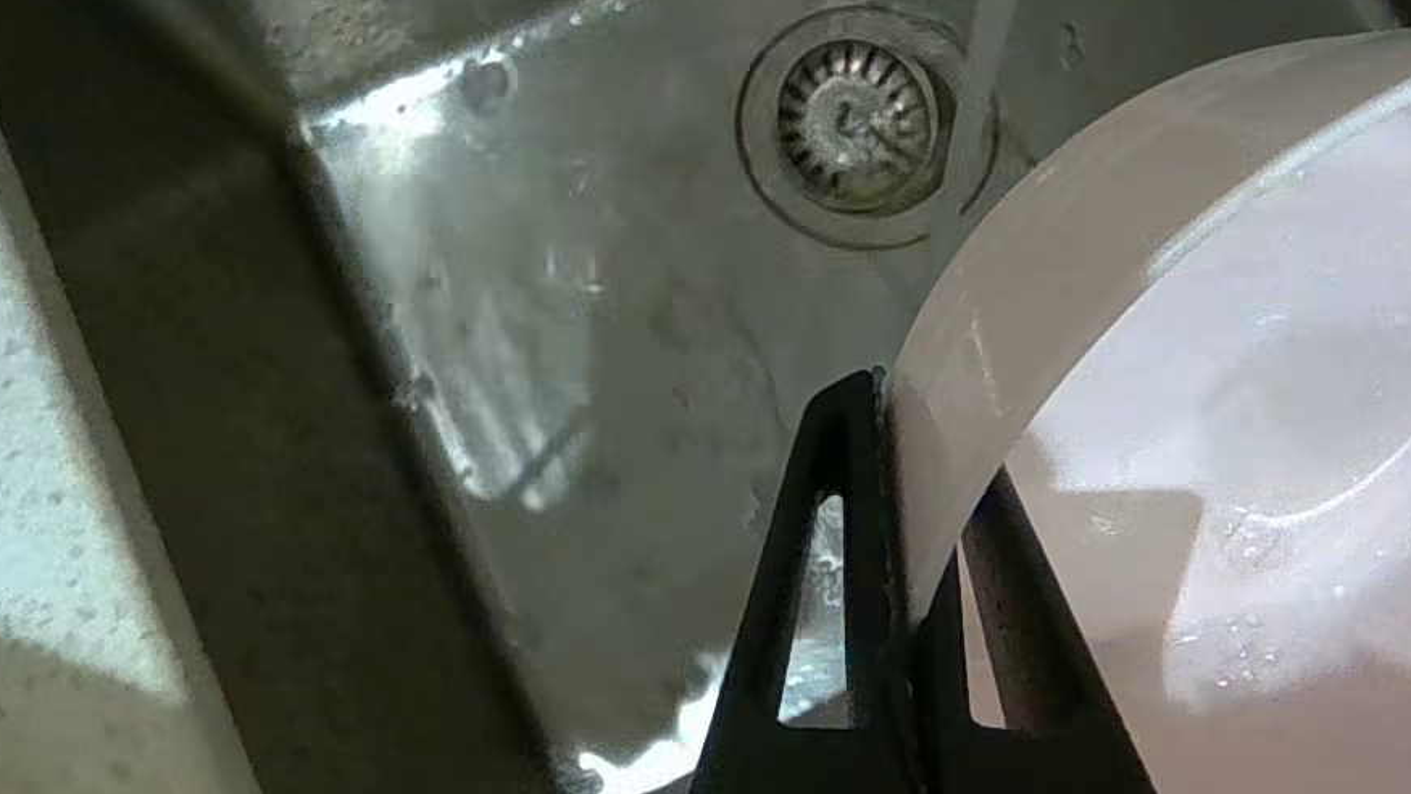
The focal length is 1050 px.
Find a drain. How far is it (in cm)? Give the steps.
Location: (844, 120)
Edges: (741, 99), (947, 146)
Span in the image = sqrt((947 - 741)**2 + (146 - 99)**2) = 211 px
Real span ~ 9.7 cm
Distance from the camera = focal length * real span / span in the image = 1050 * 9.7 / 211 = 48.3 cm
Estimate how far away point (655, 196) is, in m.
0.47
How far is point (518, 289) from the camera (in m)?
0.47
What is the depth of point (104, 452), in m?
0.22
